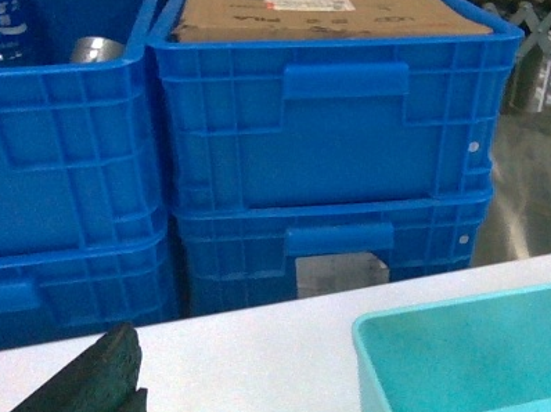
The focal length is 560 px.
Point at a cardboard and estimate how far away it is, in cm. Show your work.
Location: (238, 2)
Endpoints: (187, 2), (442, 2)
Apparent size = 442 - 187 = 255 px
True size ≈ 28.7 cm
Distance = focal length × true size / apparent size = 560 × 28.7 / 255 = 63.0 cm
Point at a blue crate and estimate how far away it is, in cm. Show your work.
Location: (319, 120)
Endpoints: (166, 97), (505, 82)
Apparent size = √((505 - 166)² + (97 - 82)²) = 339 px
True size ≈ 30.0 cm
Distance = focal length × true size / apparent size = 560 × 30.0 / 339 = 49.6 cm
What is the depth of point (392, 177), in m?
0.538
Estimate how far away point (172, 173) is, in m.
0.533
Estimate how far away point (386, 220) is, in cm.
55.2
